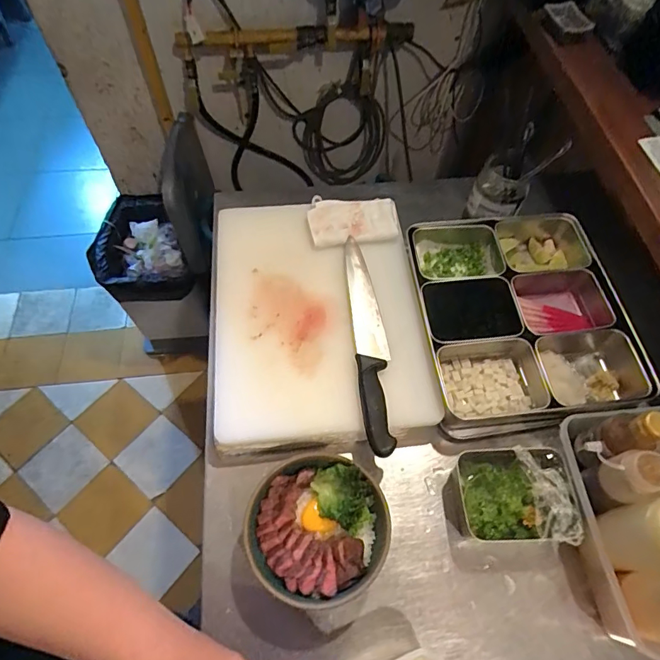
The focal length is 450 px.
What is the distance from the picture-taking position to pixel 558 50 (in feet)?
2.807

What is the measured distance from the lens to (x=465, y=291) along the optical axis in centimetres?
70.9

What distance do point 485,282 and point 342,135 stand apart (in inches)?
36.75

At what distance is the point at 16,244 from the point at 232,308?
80.74 inches

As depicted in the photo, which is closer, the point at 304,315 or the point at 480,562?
the point at 480,562

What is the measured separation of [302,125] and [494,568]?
1243 mm

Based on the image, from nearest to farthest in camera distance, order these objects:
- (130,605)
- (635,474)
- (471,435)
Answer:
1. (130,605)
2. (635,474)
3. (471,435)

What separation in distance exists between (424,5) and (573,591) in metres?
1.218

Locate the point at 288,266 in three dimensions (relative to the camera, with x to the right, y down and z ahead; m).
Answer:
(-0.065, -0.100, 0.716)

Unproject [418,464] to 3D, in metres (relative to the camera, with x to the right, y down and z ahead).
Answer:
(0.120, 0.182, 0.614)

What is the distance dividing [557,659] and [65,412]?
63.50 inches

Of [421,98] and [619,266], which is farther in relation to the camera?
[421,98]

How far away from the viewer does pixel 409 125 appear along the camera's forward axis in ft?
4.603

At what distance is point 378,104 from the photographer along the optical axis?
4.421ft

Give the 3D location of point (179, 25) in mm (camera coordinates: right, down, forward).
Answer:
(-337, -683, 1017)

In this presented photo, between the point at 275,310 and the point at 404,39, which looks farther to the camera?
the point at 404,39

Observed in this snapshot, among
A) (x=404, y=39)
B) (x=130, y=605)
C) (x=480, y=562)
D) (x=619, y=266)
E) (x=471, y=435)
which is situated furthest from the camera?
(x=404, y=39)

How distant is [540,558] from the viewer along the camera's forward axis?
559mm

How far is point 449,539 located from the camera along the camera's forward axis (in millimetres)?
577

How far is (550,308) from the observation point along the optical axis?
72.9 centimetres

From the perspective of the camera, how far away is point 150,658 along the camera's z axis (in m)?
0.349

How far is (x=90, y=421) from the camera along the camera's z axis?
5.216 feet

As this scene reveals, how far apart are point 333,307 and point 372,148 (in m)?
0.992
